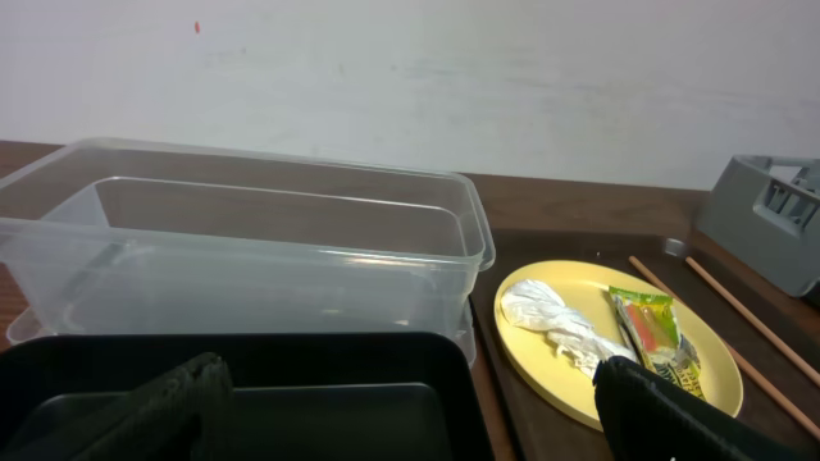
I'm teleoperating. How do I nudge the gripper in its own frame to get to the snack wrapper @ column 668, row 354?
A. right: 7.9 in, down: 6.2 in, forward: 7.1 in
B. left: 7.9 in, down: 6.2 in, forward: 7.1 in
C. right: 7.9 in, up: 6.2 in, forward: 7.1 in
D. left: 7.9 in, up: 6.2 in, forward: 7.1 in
A.
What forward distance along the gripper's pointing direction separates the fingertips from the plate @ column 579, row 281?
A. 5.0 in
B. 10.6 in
B.
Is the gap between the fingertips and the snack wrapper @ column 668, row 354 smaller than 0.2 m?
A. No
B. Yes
A.
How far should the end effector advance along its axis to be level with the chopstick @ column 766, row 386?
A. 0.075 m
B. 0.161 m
B.
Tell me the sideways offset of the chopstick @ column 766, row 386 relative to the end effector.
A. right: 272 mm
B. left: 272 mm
A.
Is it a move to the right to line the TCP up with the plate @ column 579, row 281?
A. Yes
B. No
A.
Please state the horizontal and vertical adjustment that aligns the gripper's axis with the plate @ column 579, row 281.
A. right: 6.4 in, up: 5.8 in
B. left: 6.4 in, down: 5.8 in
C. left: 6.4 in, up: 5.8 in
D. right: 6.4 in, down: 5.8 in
D.
